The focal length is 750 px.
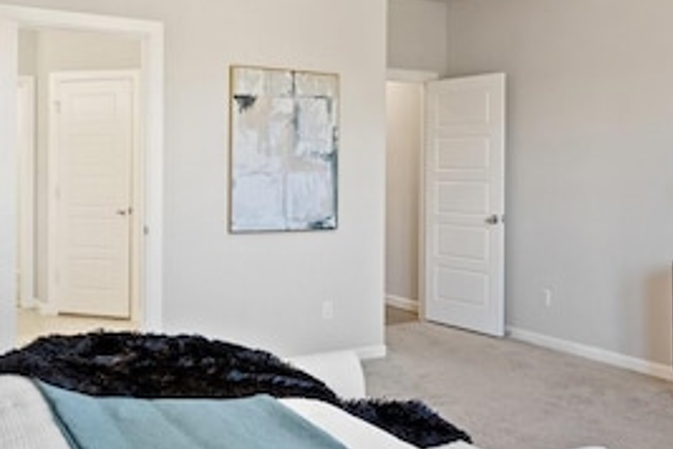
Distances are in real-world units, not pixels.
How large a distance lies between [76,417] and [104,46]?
198 inches

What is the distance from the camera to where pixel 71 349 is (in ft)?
8.76

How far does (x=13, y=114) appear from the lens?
152 inches

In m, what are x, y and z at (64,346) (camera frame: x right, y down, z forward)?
(-0.98, 0.43, 2.71)

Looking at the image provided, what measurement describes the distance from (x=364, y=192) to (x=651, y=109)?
195 centimetres

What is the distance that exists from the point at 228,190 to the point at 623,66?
9.06ft

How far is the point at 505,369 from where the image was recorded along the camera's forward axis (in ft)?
16.4

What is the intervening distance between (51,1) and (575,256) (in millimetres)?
3829

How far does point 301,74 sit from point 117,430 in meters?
3.44

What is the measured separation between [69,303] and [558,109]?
4338mm

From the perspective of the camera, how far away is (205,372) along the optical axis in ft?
8.02

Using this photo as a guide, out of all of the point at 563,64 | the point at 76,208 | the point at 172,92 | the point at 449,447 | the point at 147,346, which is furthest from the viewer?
the point at 76,208

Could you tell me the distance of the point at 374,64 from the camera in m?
5.20

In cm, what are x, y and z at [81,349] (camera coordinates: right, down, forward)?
(-90, 44, 267)

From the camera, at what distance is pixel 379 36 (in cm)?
521

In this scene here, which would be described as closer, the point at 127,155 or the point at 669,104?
the point at 669,104

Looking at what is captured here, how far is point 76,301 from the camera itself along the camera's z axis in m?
6.50

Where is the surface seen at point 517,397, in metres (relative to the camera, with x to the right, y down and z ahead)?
(1.04, 0.98, 4.41)

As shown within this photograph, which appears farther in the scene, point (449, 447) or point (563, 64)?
point (563, 64)

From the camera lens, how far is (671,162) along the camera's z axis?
15.7 ft

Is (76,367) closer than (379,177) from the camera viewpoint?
Yes

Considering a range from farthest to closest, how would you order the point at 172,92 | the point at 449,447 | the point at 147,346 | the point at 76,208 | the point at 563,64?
the point at 76,208 > the point at 563,64 > the point at 172,92 > the point at 147,346 > the point at 449,447

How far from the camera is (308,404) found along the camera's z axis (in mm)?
2087
